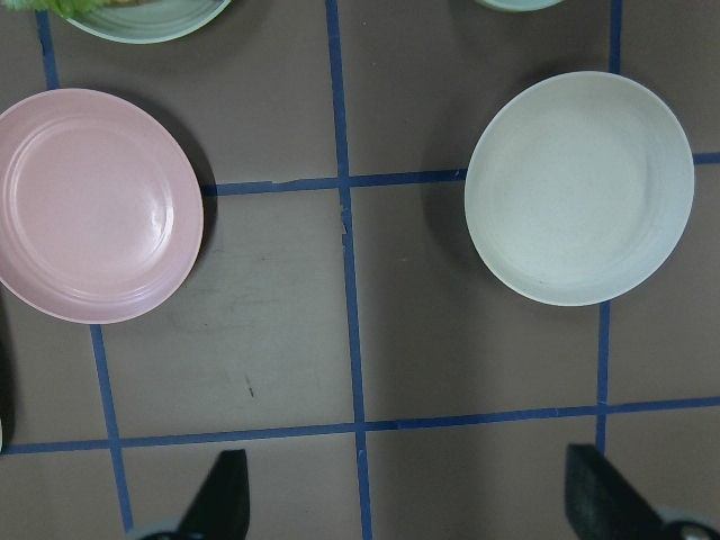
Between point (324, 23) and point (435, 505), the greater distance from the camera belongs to point (435, 505).
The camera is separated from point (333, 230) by 47.6 centimetres.
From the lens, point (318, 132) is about 45.9 centimetres away.
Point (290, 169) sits 46.5 centimetres from the camera.
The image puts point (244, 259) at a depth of 48.0 centimetres.
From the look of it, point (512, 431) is 52.2 centimetres from the camera.
